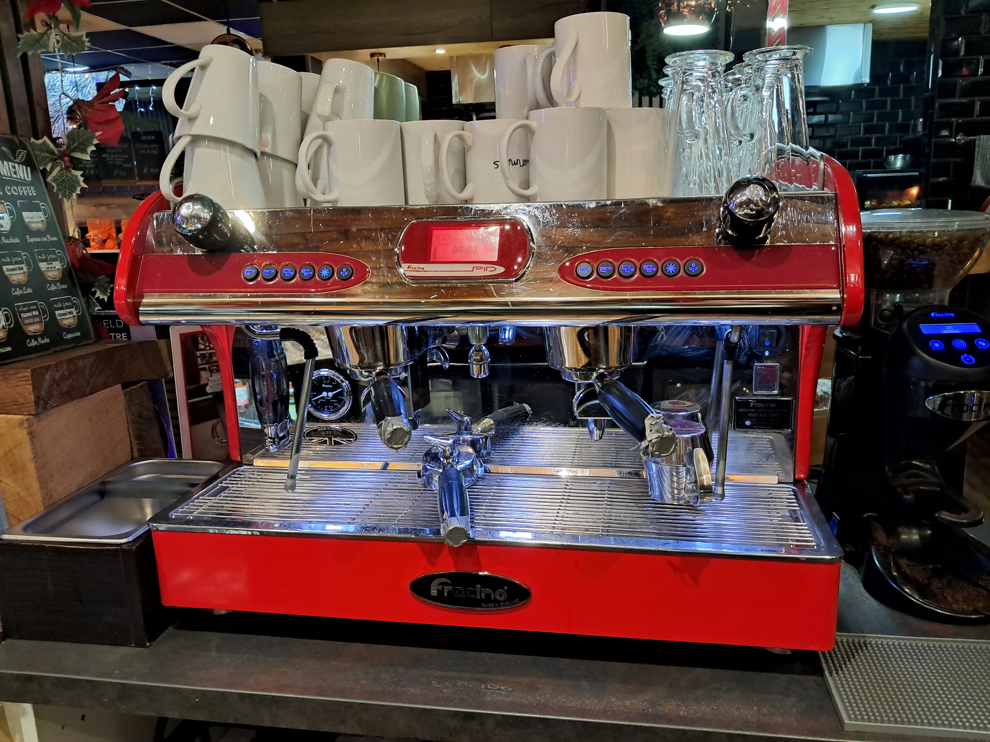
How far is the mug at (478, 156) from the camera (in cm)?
89.7
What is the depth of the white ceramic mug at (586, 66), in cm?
77.6
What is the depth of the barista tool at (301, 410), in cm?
88.5
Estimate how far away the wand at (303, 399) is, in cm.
88.5
